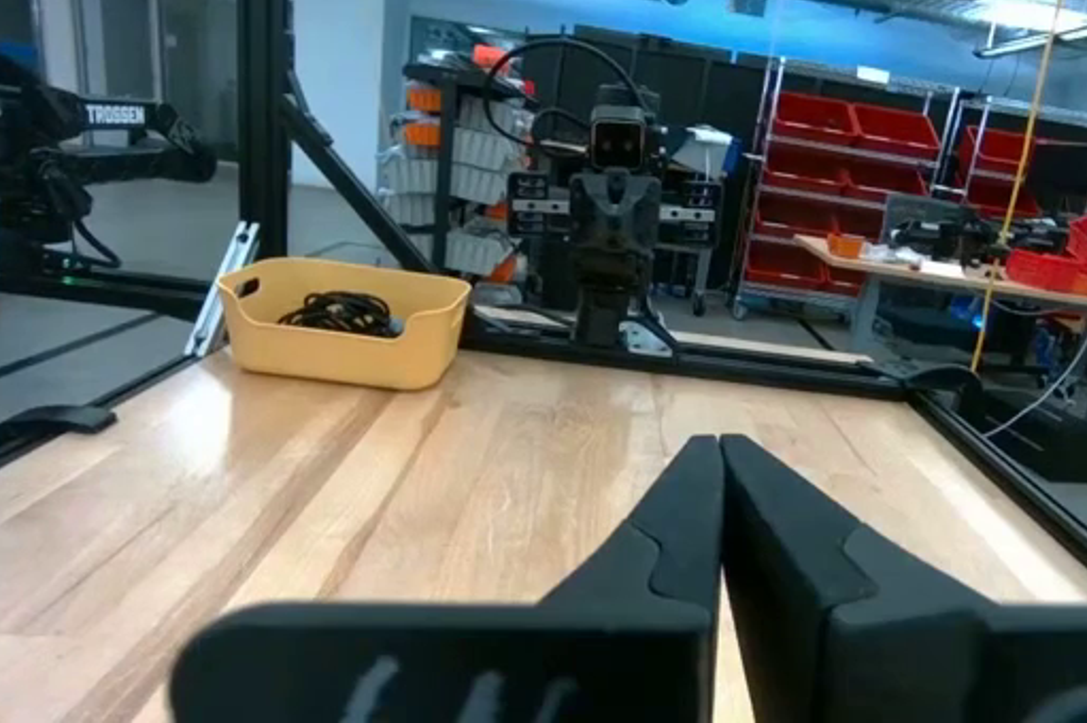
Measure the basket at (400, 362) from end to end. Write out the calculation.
Actual span ≈ 18.9 cm
Endpoints: (225, 307), (457, 336)
Apparent span = sqrt((457 - 225)^2 + (336 - 307)^2) = 234 px
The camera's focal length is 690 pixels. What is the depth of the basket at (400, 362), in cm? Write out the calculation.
Depth = focal length * actual span / apparent span = 690 * 18.9 / 234 = 55.7 cm
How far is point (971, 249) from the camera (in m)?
2.66
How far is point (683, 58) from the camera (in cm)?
404.3
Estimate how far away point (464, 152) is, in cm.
250.0
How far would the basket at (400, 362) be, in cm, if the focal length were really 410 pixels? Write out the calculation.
Depth = focal length * actual span / apparent span = 410 * 18.9 / 234 = 33.1 cm
